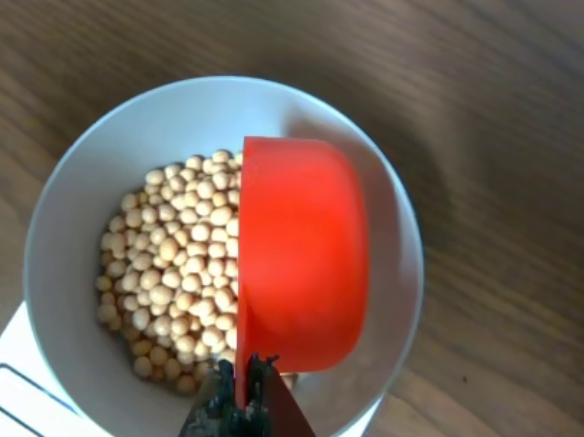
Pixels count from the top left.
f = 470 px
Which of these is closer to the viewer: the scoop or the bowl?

The closer one is the scoop.

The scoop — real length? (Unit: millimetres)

I'd say 52 mm.

